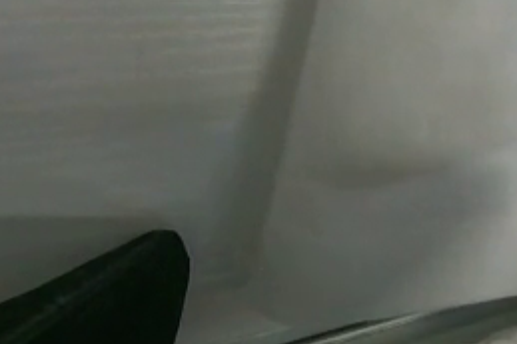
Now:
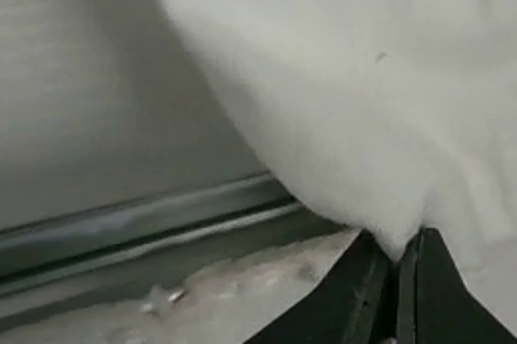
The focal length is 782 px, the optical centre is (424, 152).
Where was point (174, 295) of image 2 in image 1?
out of view
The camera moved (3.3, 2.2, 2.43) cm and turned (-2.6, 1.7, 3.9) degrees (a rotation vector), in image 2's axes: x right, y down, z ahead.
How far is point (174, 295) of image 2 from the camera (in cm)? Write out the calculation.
Match in image 1: out of view, so can't triangulate
Depth ≈ 16.9 cm
